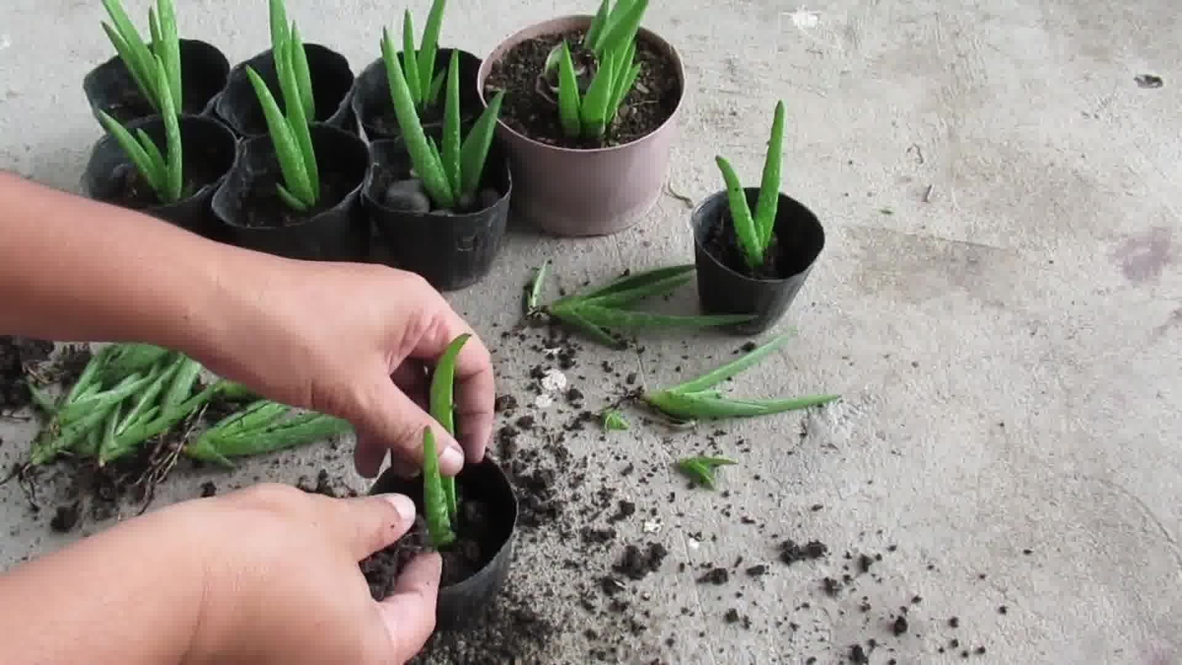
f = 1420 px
- Which is closest to the camera between point [61, 82] and the aloe vera cutting at [616, 302]?
= aloe vera cutting at [616, 302]
- checking depth order, the pink plastic pot at [585, 172] or the black plastic pot at [492, 548] nearer the camera?
= black plastic pot
- How far back from the lens is the aloe plant in black pot at [438, 187] (cm)? Number only.
= 89.7
- If I'm looking through this camera, how far away is point [579, 151] (cm)? Number only.
= 90.8
- Along the viewing direction, how far away is point [250, 414] (cm)? Number only.
= 85.2
- How far back from the lens is point [567, 212] (cm)? Number only.
= 95.4
- what's the real distance the pink plastic pot at [585, 172] to the aloe plant in black pot at [438, 187]
Answer in cm. Number only.
= 9.8
